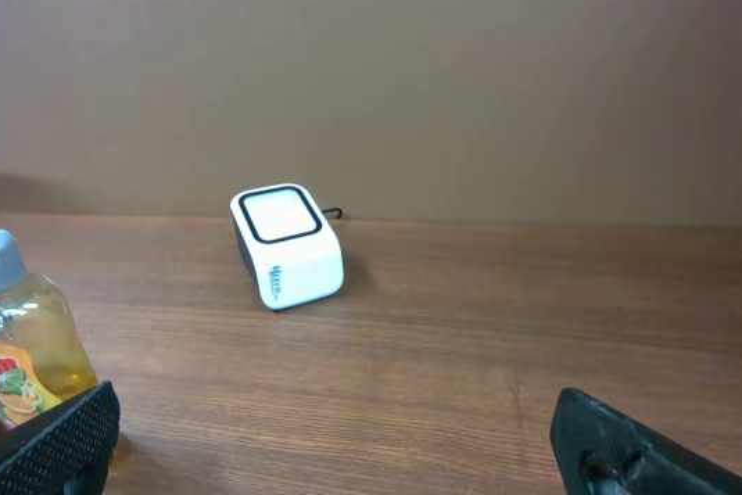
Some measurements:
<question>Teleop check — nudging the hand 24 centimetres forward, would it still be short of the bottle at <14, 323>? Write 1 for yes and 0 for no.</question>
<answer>0</answer>
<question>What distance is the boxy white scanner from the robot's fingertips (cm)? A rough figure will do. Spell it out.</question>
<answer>thirty-five centimetres</answer>
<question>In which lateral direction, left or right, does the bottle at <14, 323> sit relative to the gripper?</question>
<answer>left</answer>
